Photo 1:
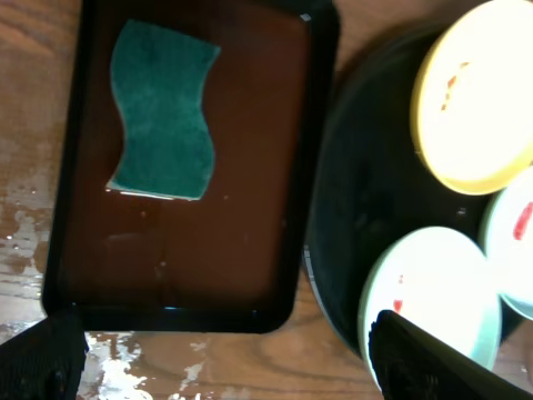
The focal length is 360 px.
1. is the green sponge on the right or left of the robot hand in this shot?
Left
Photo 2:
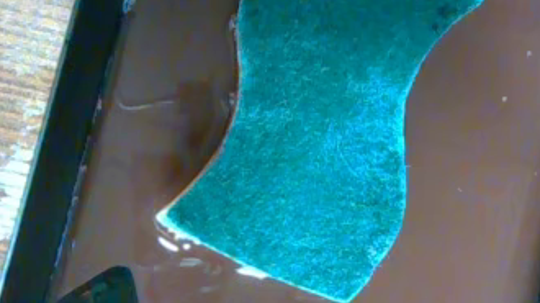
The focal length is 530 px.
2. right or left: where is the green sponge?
Right
